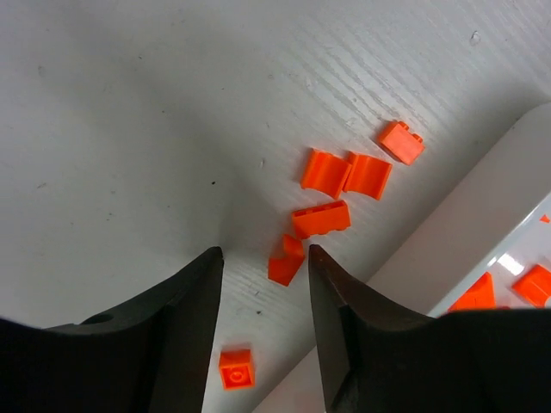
The arm's lateral step to align the jaws with the white tray located at [448, 231] is 7.2 cm right.
The camera's distance to the white tray located at [448, 231] comes out to 13.2 cm.
